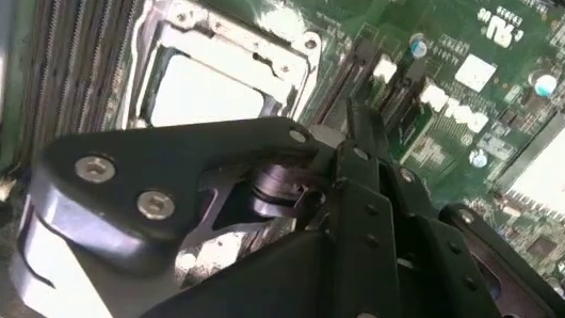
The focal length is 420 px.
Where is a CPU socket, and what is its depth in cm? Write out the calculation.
Position in the image: (218, 85)
Edges: (132, 44), (316, 72)
Span in pixels = √((316 - 132)² + (72 - 44)²) = 186 px
Physical span ≈ 7.9 cm
Depth = focal length × physical span / span in pixels = 420 × 7.9 / 186 = 17.8 cm
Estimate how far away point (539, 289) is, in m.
0.104
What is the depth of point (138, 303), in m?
0.068
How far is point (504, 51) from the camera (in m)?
0.172
